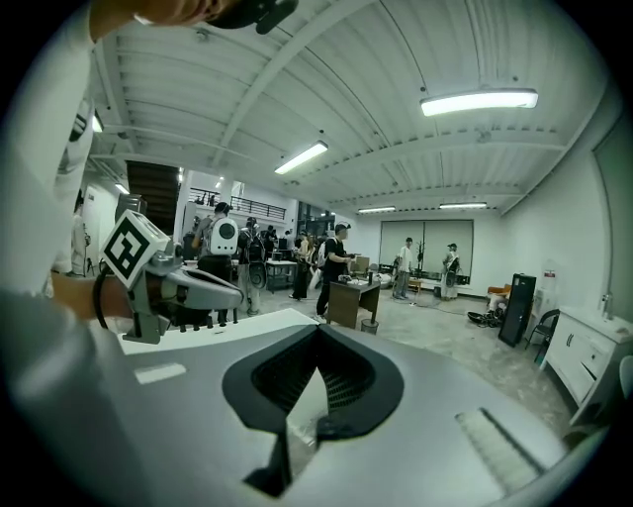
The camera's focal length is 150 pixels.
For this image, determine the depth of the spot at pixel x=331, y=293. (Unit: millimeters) 2046 millimeters.
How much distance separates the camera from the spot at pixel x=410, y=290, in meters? 4.615 meters.
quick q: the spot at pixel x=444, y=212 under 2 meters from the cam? No.
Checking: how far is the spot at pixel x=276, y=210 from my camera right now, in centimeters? 516.9 centimeters.
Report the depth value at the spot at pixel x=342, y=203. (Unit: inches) 181.7 inches.
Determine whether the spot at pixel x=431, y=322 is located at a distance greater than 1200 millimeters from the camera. Yes.
